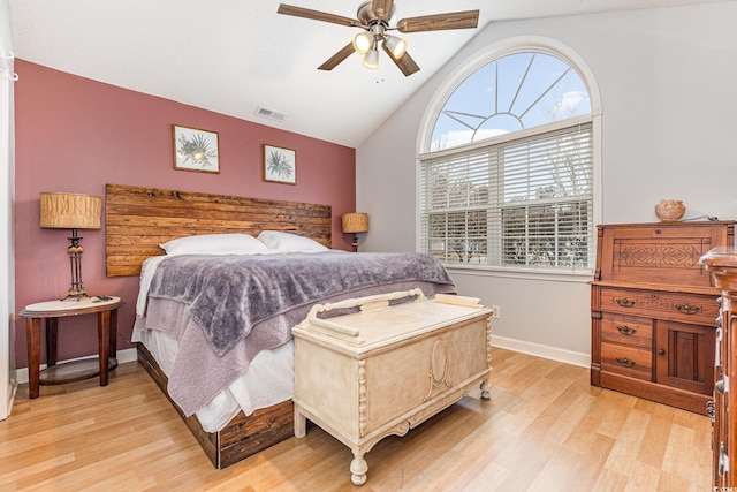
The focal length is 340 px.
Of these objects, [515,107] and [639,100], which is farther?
[515,107]

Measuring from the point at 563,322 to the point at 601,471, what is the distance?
158 centimetres

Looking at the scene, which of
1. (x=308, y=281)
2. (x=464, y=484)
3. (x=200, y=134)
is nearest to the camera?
(x=464, y=484)

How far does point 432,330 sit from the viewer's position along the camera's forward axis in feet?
5.74

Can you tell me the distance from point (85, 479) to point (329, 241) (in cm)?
332

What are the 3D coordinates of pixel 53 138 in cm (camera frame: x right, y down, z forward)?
(-247, -84, 266)

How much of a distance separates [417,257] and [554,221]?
1.35 meters

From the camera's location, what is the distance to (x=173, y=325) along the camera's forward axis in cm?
203

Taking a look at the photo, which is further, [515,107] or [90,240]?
[515,107]

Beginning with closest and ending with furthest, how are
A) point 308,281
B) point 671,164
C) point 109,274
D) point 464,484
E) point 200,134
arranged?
1. point 464,484
2. point 308,281
3. point 671,164
4. point 109,274
5. point 200,134

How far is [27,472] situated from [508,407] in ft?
8.06

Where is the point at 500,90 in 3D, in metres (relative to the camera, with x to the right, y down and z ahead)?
(1.33, -1.57, 3.43)

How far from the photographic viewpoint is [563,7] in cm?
277

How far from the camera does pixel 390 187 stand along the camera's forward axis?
436cm

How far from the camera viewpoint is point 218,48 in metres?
2.84

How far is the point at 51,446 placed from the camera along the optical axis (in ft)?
5.59

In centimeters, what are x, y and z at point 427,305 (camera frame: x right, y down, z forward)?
(39, 40, 224)

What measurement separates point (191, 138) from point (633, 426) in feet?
13.4

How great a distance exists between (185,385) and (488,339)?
5.67ft

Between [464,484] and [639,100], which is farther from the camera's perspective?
[639,100]

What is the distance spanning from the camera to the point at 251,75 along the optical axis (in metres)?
3.20

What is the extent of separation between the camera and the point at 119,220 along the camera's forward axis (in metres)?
2.92

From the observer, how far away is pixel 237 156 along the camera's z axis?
368 cm
